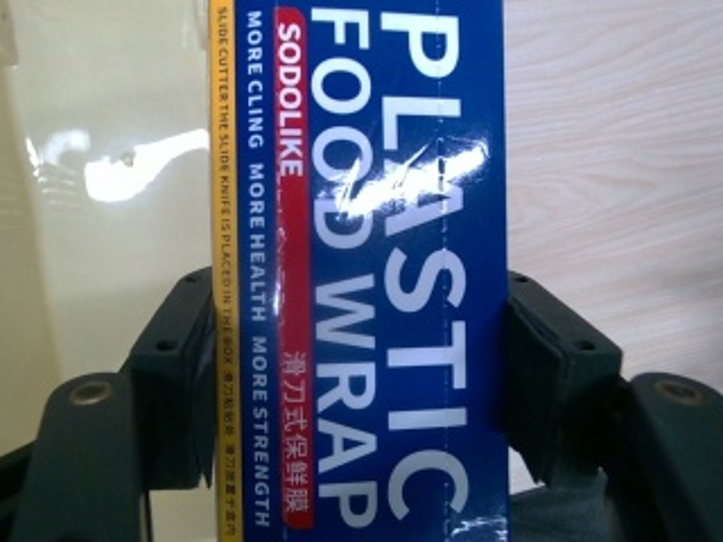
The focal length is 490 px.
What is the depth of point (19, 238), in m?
0.32
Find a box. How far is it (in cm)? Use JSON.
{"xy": [358, 136], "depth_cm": 8.6}
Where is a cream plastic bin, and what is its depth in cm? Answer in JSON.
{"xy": [14, 109], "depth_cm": 32.7}
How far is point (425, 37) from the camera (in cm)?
8.6
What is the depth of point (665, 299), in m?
0.43
